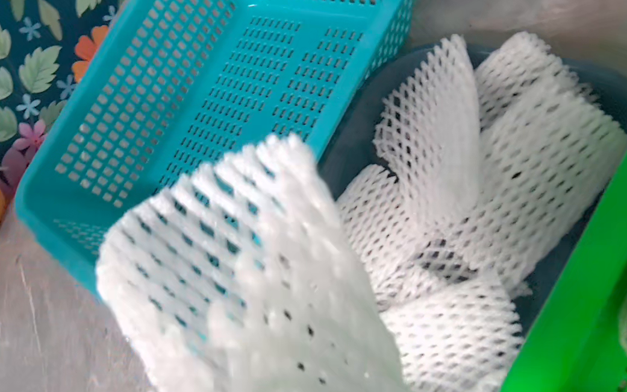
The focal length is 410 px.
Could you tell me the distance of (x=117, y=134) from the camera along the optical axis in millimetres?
390

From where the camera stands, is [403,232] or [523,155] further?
[403,232]

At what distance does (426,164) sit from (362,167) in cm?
5.2

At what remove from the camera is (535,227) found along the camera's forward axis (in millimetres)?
248

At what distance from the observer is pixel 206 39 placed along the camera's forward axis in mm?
453

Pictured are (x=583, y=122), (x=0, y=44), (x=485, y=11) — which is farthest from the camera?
(x=0, y=44)

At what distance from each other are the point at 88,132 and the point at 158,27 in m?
0.124

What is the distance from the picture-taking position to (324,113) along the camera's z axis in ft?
0.837

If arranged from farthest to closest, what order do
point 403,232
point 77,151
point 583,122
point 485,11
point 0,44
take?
point 0,44
point 485,11
point 77,151
point 403,232
point 583,122

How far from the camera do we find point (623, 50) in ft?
1.130

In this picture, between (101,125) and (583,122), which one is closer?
(583,122)

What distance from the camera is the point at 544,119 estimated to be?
0.246 m

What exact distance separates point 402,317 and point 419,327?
11 millimetres

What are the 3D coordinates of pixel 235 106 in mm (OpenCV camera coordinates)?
(-86, -88, 431)

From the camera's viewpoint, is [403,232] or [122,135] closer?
[403,232]

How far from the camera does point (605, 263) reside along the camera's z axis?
195 mm

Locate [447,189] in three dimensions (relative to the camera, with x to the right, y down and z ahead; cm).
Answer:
(7.2, -0.2, 25.1)

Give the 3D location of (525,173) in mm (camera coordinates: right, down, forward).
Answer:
(109, -10, 246)

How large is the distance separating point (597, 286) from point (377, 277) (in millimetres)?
112

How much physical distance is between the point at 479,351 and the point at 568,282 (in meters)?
0.075

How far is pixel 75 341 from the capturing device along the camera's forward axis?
1.226 ft

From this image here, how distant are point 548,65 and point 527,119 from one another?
35 mm

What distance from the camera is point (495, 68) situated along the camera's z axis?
27.3 cm
